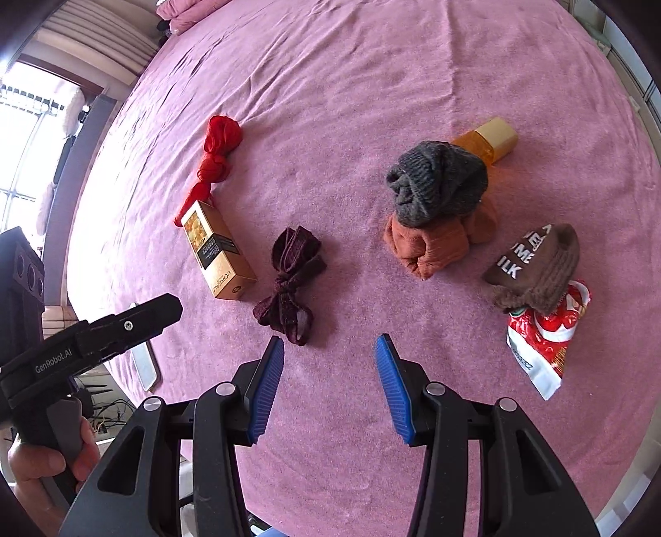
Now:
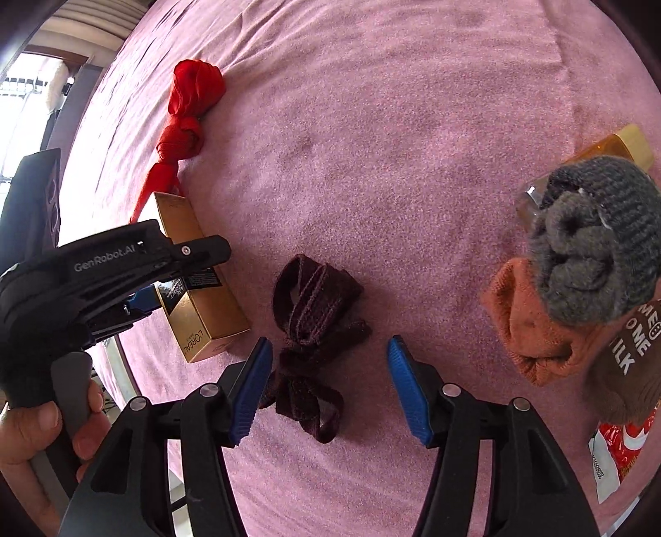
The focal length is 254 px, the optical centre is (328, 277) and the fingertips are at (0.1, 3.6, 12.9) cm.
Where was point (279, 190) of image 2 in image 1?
[277, 198]
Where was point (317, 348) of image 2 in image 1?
[296, 272]
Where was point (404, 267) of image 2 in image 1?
[342, 230]
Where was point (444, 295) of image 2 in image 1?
[365, 241]
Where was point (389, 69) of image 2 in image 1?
[339, 124]
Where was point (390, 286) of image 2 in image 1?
[336, 241]
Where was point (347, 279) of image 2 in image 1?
[311, 235]
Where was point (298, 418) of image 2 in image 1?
[283, 323]
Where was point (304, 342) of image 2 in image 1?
[288, 269]
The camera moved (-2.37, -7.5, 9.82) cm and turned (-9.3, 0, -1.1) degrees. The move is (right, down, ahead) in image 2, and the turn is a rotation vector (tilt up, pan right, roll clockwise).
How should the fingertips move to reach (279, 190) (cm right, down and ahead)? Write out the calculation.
Match in image 1: (277, 198)
Lens distortion: small
Without the rotation = (277, 198) rotated by (9.3, 0, 1.1) degrees = (276, 149)
Shift in y = 149 − 190 = -41 px
Pixels from centre = 149 − 277 = -128 px
Depth = (focal length × move down − pixels from centre × move ahead) / shift = (254 × (-7.5) − (-128) × 9.82) / (-41) = (-1905 − (-1256.96)) / (-41) = -648.04 / (-41) = 15.8 cm
Right of the camera ≈ -3.2 cm
Down from the camera ≈ -5.8 cm
Offset = (right, down, depth) − fingertips = (-3.2, -5.8, 15.8) − (0.1, 3.6, 12.9) = (-3.3, -9.4, 2.9) cm
If I closed now, would that point be between the fingertips? no
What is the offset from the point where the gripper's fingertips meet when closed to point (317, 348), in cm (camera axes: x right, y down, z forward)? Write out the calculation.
Match in image 1: (296, 272)
Lens distortion: small
Without the rotation = (296, 272) rotated by (9.3, 0, 1.1) degrees = (296, 230)
Shift in y = 230 − 348 = -118 px
Pixels from centre = 230 − 277 = -47 px
Depth = (focal length × move down − pixels from centre × move ahead) / shift = (254 × (-7.5) − (-47) × 9.82) / (-118) = (-1905 − (-461.54)) / (-118) = -1443.46 / (-118) = 12.2 cm
Right of the camera = (x − centre x) × depth / focal length = (317 − 328) × 12.2 / 254 = -0.5 cm
Down from the camera = (y − centre y) × depth / focal length = (348 − 277) × 12.2 / 254 = 3.4 cm
Offset = (right, down, depth) − fingertips = (-0.5, 3.4, 12.2) − (0.1, 3.6, 12.9) = (-0.6, -0.2, -0.7) cm
If I closed now, would that point be between the fingertips? yes
